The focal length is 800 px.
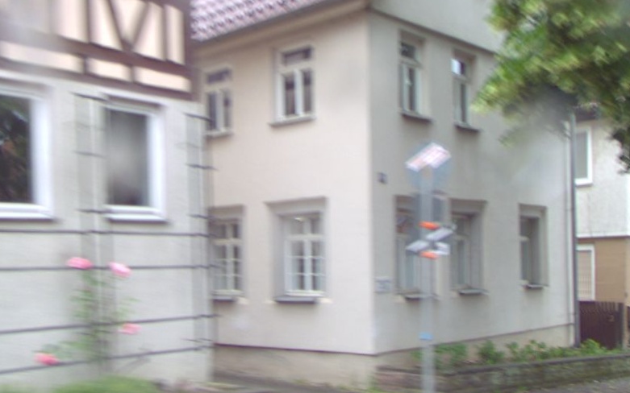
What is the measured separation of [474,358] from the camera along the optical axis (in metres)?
13.3

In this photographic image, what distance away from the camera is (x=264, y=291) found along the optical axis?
12.6 m

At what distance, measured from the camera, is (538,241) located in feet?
52.1

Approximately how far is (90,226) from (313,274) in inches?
211

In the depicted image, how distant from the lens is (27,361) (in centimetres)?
696

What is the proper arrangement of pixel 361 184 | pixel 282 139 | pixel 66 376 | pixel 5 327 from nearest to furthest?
pixel 5 327 < pixel 66 376 < pixel 361 184 < pixel 282 139

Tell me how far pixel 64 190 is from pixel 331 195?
508cm

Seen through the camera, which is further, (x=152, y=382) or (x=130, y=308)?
(x=130, y=308)

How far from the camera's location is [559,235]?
1619cm

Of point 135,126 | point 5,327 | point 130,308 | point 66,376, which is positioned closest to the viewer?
point 5,327

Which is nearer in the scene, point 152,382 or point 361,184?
point 152,382

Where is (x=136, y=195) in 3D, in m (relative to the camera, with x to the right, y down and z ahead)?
(-2.08, -0.02, 9.23)

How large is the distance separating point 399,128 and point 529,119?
2361 mm

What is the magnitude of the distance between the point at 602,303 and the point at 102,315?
14.8 metres

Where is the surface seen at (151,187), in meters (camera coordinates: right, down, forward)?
(-1.81, -0.11, 8.75)

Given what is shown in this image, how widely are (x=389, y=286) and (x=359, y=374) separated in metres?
1.27

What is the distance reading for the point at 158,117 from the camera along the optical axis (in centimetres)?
870

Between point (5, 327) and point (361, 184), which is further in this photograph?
point (361, 184)

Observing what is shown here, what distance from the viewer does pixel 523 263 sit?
49.6ft

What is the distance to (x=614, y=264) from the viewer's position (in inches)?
770

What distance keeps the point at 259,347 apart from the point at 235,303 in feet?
2.71

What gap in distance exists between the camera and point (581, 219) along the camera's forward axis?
789 inches

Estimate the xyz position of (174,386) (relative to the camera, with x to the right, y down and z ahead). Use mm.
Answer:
(-1423, 1846, 7913)
